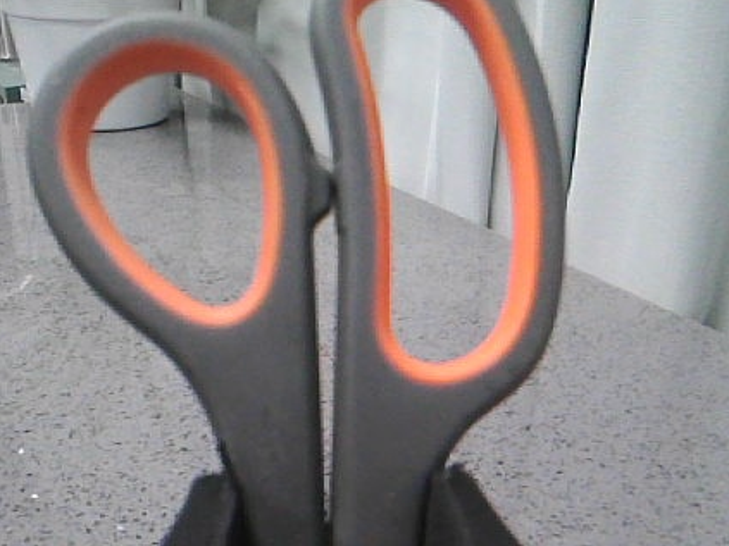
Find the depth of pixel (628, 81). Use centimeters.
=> 50.7cm.
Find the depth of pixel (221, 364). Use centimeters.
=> 11.8cm.
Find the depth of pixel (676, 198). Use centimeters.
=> 50.1cm.
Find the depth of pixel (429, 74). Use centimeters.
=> 66.7cm.
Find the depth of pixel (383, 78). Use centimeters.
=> 72.6cm.
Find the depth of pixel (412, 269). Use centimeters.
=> 55.6cm.
